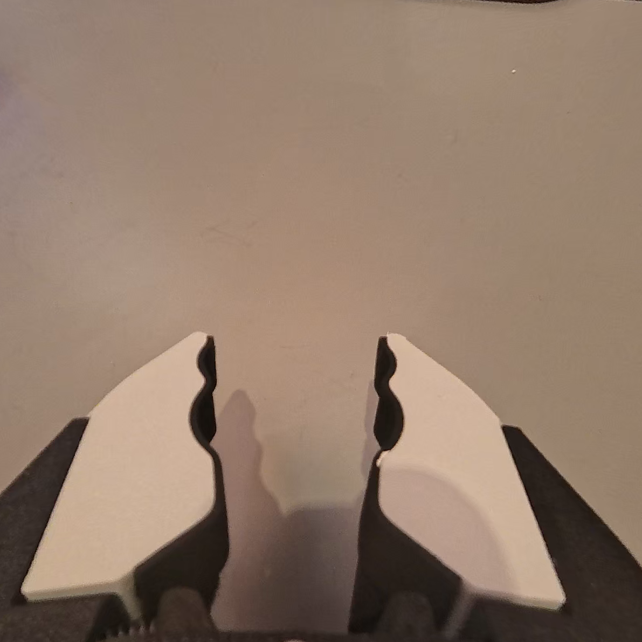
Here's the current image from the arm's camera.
Are the camera and the spot at (156, 415) separated by more than 20 centimetres? no
Are the camera and the spot at (550, 519) separated by more than 5 centimetres? yes
Are the camera and the spot at (404, 243) separated by more than 10 centimetres? yes
Are the camera and the spot at (236, 50) separated by more than 20 centimetres? yes
Are the camera and the spot at (625, 483) separated by more than 6 centimetres? yes
Are the camera and the spot at (325, 63) separated by more than 20 centimetres? yes
Guess how far the spot at (393, 406) is from the lens. (Unit: cm) Roughly is fine. 10
